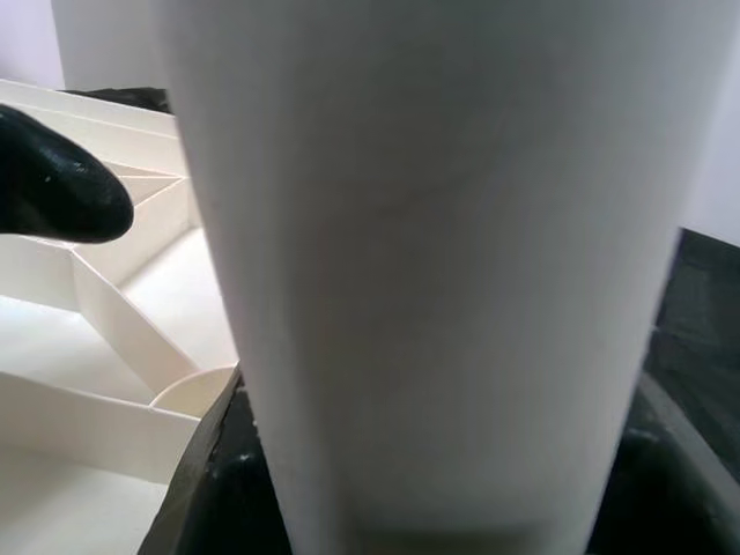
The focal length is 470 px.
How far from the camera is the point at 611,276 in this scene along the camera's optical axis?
0.161 ft

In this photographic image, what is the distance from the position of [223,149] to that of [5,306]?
21.7cm

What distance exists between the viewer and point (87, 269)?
221 millimetres

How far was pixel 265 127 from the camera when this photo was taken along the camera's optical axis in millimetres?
44

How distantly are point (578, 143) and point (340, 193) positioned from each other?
0.022 meters

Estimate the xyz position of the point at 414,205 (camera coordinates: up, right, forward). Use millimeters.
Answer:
(6, 4, 43)

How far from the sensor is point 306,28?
0.128 feet

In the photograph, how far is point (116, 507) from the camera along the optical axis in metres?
0.142

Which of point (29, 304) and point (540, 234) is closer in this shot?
point (540, 234)

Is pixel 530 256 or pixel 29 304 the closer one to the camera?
pixel 530 256

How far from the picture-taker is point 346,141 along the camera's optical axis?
4.2cm

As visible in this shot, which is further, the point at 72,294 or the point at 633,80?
the point at 72,294

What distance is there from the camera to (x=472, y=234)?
0.144ft

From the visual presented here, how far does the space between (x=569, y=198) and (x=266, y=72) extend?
0.030 metres

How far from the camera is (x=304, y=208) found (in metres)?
0.045

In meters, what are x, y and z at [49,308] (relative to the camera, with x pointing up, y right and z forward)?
(-0.018, -0.149, 0.216)

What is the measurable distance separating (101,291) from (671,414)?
0.735 feet

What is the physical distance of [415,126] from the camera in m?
0.040

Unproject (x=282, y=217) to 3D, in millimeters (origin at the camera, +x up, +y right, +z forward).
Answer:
(5, -9, 47)
